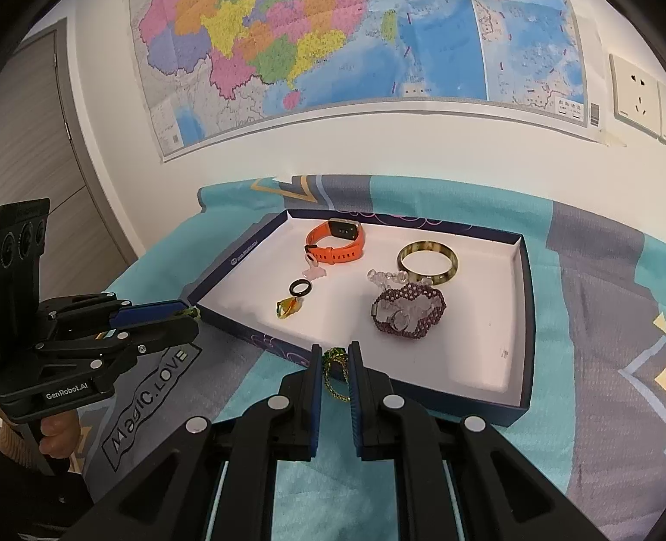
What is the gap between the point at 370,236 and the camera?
0.306m

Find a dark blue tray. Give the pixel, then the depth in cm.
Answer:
(526, 334), 15.0 cm

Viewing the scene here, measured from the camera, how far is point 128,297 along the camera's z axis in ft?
1.075

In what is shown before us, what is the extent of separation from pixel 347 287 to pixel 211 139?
18.29 inches

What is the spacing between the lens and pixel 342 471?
12.6 centimetres

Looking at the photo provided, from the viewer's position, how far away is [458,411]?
0.427 feet

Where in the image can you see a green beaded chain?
(334, 373)

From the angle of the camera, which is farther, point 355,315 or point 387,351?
point 355,315

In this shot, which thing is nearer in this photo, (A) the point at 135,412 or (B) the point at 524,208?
(A) the point at 135,412

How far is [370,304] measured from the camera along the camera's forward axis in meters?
0.229

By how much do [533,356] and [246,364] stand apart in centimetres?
21.6

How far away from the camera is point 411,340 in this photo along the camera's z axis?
19.2cm

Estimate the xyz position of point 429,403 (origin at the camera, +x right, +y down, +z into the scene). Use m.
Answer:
(0.059, 0.080, 0.138)

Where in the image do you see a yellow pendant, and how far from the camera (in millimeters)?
(289, 308), 233 millimeters

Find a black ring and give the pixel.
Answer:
(300, 287)

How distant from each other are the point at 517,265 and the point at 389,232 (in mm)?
147

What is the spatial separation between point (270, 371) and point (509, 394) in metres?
0.180

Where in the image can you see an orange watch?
[338,248]

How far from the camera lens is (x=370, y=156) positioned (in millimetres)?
354

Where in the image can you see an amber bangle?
(427,261)

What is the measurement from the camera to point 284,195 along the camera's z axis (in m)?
0.451

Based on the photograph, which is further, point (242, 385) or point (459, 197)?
point (459, 197)

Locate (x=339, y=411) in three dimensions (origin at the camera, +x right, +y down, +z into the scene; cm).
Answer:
(0.4, 9.4, 16.0)
